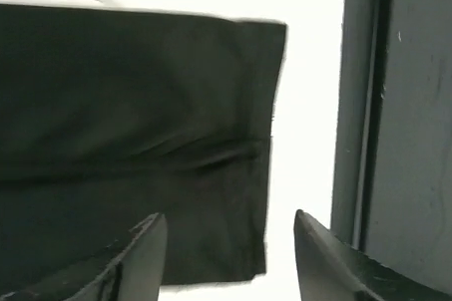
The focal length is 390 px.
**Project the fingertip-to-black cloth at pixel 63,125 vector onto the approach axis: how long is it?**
10.6 centimetres

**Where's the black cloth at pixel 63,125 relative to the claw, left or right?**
left

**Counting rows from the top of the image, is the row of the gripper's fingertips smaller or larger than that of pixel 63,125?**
larger

